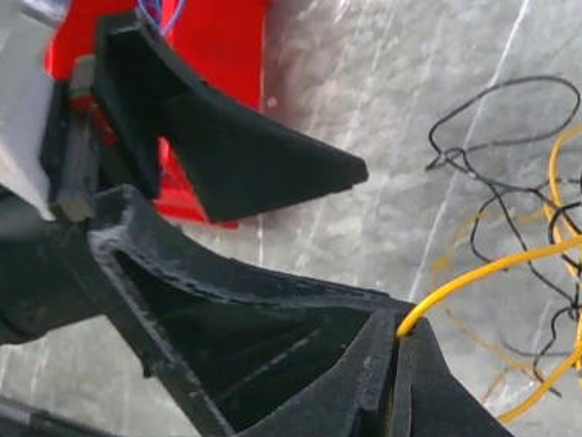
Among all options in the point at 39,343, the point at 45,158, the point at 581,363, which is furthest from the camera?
the point at 39,343

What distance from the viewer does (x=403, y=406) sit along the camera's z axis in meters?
0.087

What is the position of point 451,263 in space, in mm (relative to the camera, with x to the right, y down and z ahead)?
(88, 24, 359)

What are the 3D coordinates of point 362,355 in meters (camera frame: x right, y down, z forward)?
(0.012, 0.023, 0.111)

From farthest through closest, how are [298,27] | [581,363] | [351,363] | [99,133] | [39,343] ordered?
[39,343] → [298,27] → [581,363] → [99,133] → [351,363]

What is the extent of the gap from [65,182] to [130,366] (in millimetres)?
367

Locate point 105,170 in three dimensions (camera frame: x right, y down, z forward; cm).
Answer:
(-6.1, -1.6, 24.4)

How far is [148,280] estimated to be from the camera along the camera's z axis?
0.191 metres

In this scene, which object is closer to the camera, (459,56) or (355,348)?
(355,348)

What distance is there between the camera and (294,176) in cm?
31.2

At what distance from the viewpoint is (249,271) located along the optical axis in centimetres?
21.9

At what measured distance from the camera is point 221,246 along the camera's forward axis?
1.564 feet

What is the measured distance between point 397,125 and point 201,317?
210 millimetres

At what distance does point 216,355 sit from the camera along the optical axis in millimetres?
214

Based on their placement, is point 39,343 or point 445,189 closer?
point 445,189

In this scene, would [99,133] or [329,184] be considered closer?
[99,133]

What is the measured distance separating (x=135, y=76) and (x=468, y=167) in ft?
0.568

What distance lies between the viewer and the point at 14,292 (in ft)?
0.767

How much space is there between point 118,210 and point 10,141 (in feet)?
0.109

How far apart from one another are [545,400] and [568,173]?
0.117 m

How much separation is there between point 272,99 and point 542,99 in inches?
7.13

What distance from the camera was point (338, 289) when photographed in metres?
0.234

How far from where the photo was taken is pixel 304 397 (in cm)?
9.4
